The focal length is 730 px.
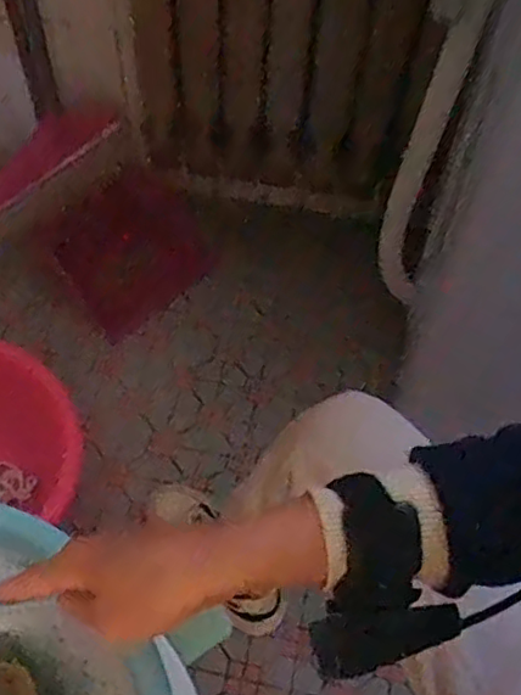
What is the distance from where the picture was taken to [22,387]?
1.000 m

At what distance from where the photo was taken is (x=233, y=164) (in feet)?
3.575

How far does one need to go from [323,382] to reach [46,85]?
57.4 cm

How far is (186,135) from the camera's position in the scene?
42.24 inches

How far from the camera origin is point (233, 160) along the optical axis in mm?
1077

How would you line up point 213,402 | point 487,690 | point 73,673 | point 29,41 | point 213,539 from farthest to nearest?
point 213,402 → point 29,41 → point 487,690 → point 73,673 → point 213,539

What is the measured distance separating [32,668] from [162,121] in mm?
825

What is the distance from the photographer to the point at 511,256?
785 mm

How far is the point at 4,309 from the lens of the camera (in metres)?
1.187

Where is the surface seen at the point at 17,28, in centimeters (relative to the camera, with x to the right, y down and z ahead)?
(-31.5, -40.5, 95.5)

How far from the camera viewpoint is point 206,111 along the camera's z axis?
1018 millimetres

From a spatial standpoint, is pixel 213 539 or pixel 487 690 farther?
pixel 487 690

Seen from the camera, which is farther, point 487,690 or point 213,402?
point 213,402

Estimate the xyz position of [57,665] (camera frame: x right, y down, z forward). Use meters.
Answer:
(-0.127, 0.199, 0.429)

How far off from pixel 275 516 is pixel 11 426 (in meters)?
0.763

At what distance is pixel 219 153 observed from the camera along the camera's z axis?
1.083 m

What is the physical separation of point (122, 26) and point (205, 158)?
20.6 centimetres

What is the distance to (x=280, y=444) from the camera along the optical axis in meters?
0.671

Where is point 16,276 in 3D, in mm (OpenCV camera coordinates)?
(-397, -111, 1166)

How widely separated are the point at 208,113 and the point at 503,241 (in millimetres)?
450

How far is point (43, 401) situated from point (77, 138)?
0.400 meters

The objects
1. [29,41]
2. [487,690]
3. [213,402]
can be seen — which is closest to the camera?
[487,690]

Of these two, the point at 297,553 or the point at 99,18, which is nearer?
the point at 297,553
